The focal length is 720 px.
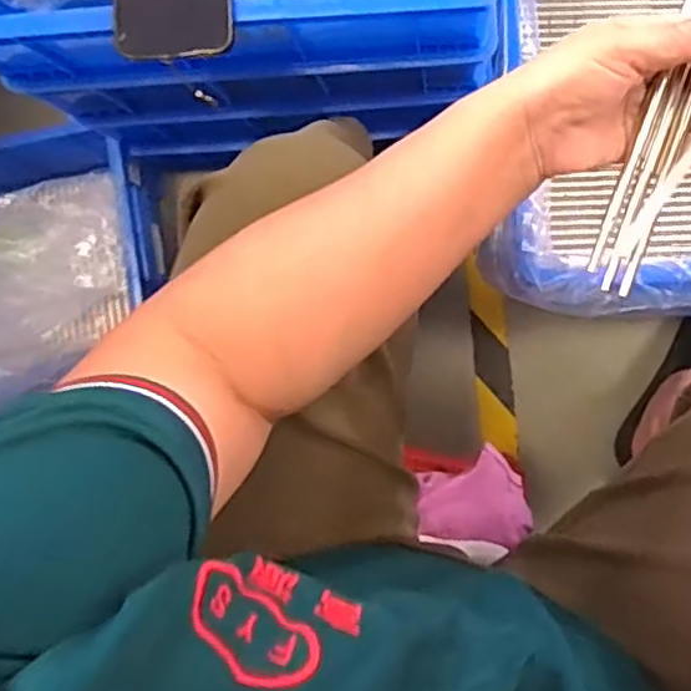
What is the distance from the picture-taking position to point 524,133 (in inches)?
13.37

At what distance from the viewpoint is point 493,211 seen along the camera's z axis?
360 mm

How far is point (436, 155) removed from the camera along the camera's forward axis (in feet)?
1.14

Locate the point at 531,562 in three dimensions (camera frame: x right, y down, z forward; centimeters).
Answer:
(13.6, 14.8, 54.1)

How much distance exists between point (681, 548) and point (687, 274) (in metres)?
0.27

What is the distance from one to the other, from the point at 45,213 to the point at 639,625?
2.215ft

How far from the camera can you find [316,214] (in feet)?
1.15

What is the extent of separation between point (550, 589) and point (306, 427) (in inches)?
8.46

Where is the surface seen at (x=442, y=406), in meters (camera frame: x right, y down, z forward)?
(0.105, 0.057, 0.768)

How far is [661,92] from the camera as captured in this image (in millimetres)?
356

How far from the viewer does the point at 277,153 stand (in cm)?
44.6

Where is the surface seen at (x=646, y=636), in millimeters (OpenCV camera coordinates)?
(185, 171, 458)

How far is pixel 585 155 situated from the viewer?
35.7 centimetres

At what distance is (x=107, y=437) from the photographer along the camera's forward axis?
297 mm

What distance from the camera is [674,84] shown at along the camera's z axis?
355mm

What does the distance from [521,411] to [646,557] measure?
0.39m

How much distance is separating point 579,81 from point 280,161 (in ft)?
0.66
